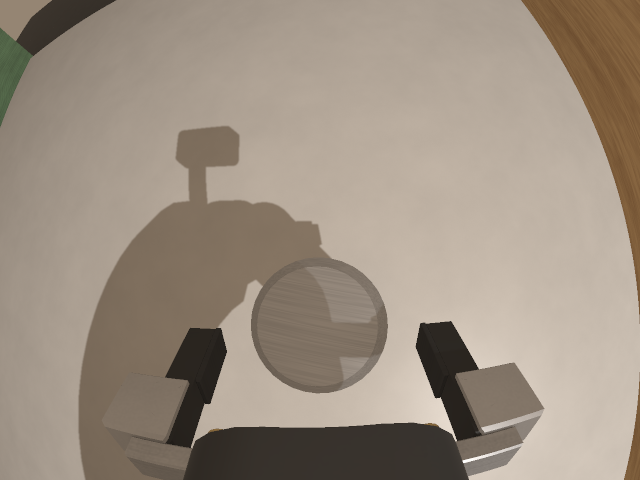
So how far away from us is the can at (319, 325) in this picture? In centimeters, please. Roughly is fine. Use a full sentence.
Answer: In camera coordinates, the can at (319, 325) has a depth of 11cm.
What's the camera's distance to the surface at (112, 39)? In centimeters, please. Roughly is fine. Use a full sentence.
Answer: The surface at (112, 39) is at a depth of 37cm.
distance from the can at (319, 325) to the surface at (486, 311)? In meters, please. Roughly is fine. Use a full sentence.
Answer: From the can at (319, 325) to the surface at (486, 311) it is 0.18m.
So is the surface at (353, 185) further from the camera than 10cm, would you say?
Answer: Yes.
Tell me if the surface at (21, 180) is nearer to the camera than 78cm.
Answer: Yes.
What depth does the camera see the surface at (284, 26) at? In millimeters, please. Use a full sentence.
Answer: The camera sees the surface at (284, 26) at a depth of 314mm.
